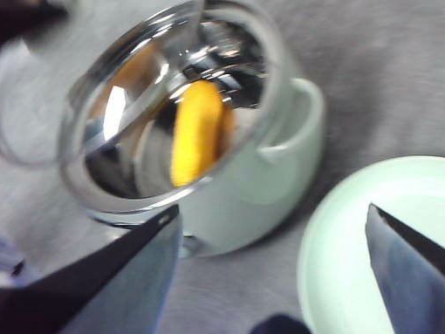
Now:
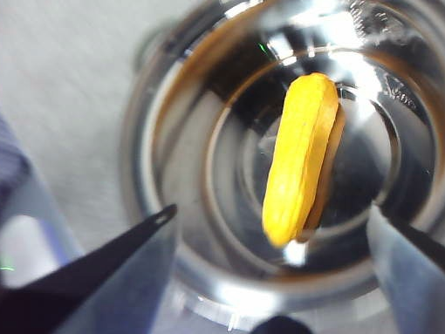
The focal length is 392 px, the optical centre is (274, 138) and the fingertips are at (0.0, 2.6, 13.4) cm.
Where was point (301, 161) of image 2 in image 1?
[194, 133]
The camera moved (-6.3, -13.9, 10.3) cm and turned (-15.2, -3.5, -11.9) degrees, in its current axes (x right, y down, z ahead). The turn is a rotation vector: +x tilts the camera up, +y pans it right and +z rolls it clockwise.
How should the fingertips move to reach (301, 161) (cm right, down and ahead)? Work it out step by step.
In image 1: (194, 133)
Lens distortion: small
With the camera's turn undone = (194, 133) rotated by (15.2, 3.5, 11.9) degrees = (230, 13)
Shift in y = 13 − 161 = -148 px
Pixels from centre = 13 − 138 = -125 px
Depth = (focal length × move down − pixels from centre × move ahead) / shift = (392 × (-13.9) − (-125) × 10.3) / (-148) = (-5448.8 − (-1287.5)) / (-148) = -4161.3 / (-148) = 28.1 cm
Right of the camera = (x − centre x) × depth / focal length = (301 − 274) × 28.1 / 392 = 1.9 cm
Down from the camera = (y − centre y) × depth / focal length = (161 − 138) × 28.1 / 392 = 1.6 cm
Offset = (right, down, depth) − fingertips = (1.9, 1.6, 28.1) − (0.0, 2.6, 13.4) = (1.9, -1.0, 14.7) cm
Between the fingers? no
